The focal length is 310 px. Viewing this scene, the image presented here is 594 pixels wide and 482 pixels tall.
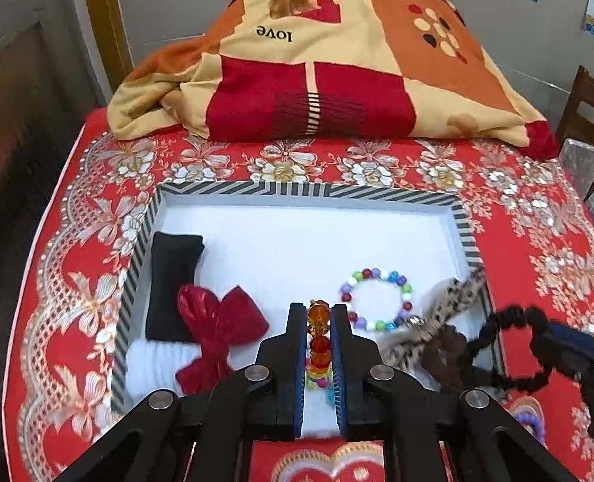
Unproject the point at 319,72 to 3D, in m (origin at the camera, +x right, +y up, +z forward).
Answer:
(0.028, 0.231, 0.378)

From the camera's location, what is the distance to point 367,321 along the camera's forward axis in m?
0.266

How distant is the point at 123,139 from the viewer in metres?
0.377

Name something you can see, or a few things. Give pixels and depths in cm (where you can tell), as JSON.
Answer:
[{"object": "leopard scrunchie", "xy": [440, 309], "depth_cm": 25.2}, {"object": "striped-rim box", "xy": [300, 191], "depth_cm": 31.2}, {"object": "purple ring", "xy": [533, 419]}, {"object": "black cloth", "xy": [174, 284]}, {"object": "black scrunchie", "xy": [506, 349]}, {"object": "red floral tablecloth", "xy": [546, 234], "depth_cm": 33.8}]

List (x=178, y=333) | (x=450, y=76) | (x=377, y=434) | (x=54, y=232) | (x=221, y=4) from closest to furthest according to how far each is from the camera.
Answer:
(x=377, y=434), (x=178, y=333), (x=54, y=232), (x=450, y=76), (x=221, y=4)

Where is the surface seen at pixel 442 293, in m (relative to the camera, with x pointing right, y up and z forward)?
(0.136, -0.050, 0.265)

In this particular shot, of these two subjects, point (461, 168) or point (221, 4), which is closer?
point (461, 168)

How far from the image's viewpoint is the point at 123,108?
0.367 m

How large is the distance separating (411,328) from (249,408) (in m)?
0.223

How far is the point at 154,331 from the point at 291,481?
0.161 m

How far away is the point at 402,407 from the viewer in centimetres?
6.0

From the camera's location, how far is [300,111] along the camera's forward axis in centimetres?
35.5

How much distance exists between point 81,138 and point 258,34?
31.8 cm

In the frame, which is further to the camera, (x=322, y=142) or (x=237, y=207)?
(x=322, y=142)

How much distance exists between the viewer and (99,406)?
20.9 cm

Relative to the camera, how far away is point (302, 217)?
1.061ft

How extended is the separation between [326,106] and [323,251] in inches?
7.32

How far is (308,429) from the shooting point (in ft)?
0.709
